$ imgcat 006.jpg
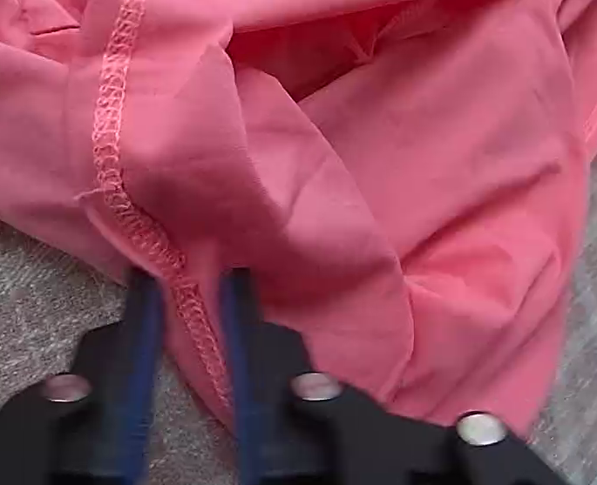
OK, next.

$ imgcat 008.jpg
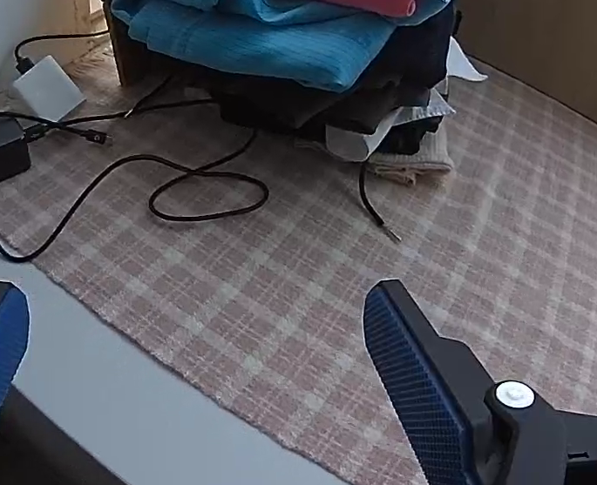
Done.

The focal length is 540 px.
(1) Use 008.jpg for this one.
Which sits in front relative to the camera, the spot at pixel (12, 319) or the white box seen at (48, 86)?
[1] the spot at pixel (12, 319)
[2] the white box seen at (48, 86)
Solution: [1]
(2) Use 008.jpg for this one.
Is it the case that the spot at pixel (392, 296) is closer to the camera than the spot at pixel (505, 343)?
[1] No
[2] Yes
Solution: [2]
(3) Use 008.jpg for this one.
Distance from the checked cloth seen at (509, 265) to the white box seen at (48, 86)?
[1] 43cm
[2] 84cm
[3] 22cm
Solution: [1]
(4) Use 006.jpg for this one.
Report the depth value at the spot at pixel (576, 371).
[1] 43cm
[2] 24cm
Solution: [2]
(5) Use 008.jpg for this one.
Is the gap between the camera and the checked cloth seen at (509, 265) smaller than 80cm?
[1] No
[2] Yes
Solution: [2]
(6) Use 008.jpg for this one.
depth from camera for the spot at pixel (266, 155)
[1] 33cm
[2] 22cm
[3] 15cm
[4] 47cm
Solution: [4]
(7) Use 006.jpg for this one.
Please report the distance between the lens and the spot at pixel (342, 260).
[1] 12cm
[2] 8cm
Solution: [1]
